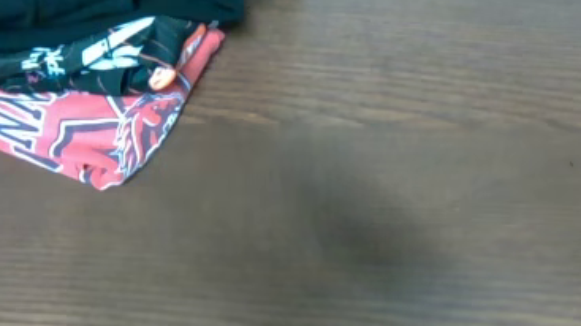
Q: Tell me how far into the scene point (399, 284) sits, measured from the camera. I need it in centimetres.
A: 37.1 centimetres or so.
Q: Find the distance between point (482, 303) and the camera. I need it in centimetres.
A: It's roughly 35.7 centimetres from the lens.
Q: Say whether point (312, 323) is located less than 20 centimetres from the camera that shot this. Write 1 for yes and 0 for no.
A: 0
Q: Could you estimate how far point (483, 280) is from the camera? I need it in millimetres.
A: The camera is 367 millimetres from point (483, 280).
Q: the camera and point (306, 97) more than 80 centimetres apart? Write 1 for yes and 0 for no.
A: 0
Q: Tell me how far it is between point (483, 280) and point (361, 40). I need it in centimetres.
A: ~26.2 centimetres
